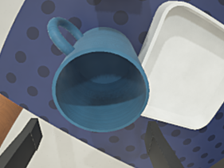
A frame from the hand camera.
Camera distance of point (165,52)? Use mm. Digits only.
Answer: 234
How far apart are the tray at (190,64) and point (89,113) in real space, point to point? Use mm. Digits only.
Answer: 165
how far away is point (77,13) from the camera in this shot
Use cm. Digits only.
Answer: 21.1
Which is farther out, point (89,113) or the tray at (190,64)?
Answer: tray at (190,64)
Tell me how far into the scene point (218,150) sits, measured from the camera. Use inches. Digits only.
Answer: 13.5
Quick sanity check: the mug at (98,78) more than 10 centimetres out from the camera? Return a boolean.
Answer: True
